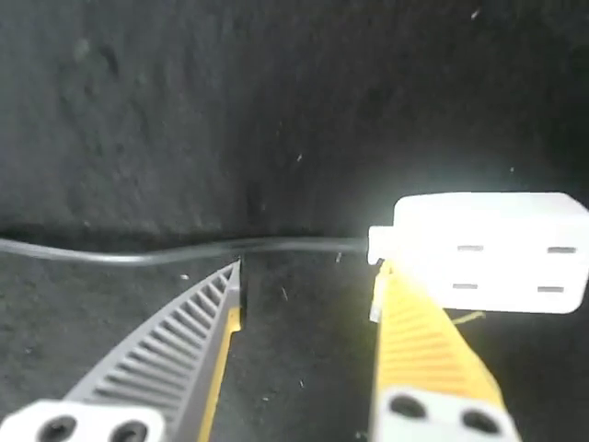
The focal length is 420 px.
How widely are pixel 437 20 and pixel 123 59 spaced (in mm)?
80

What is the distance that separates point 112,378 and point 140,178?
0.187 feet

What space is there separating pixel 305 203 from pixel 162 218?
4.2cm

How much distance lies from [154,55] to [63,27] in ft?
0.074

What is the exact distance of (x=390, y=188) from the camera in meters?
0.122

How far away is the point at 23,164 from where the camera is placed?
0.117 meters

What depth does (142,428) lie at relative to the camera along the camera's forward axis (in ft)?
0.223

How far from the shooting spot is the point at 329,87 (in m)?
0.111

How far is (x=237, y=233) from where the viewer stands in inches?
4.99

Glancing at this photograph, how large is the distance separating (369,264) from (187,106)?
72 millimetres

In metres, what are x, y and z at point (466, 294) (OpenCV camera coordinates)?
(0.052, 0.023, 0.119)

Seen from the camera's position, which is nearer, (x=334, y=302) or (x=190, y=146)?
(x=190, y=146)

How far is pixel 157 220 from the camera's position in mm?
124

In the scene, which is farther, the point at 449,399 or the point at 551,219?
the point at 551,219

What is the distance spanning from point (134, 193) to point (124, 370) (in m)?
0.054

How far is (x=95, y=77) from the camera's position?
109 mm

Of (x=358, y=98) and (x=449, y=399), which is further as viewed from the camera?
(x=358, y=98)

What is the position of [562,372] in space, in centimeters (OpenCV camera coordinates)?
(10.1, 5.7, 15.2)

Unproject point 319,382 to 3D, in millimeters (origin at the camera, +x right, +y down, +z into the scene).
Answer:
(13, 60, 150)

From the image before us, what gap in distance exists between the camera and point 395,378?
0.257ft

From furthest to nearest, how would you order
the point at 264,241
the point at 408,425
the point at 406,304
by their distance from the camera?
the point at 264,241
the point at 406,304
the point at 408,425

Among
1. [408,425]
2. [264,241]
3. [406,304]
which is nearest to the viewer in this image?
[408,425]

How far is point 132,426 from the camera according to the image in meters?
0.068
